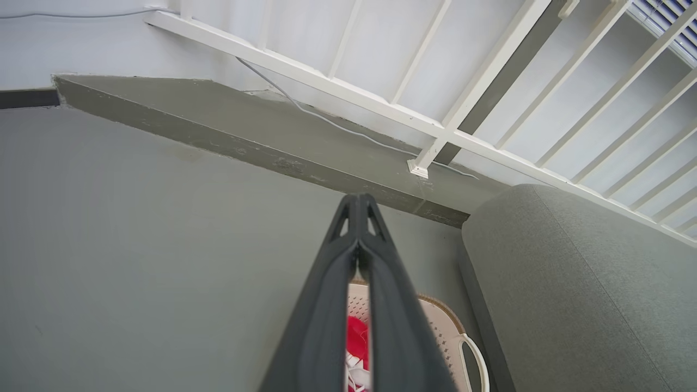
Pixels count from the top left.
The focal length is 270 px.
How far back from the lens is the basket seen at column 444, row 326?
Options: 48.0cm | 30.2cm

48.0cm

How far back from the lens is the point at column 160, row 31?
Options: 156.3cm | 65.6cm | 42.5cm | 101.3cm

65.6cm

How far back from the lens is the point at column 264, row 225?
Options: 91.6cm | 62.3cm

62.3cm

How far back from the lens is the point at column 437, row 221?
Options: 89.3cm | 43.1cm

89.3cm

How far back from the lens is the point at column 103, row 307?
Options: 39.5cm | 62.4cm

39.5cm

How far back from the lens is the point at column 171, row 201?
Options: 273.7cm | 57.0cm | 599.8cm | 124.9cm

57.0cm

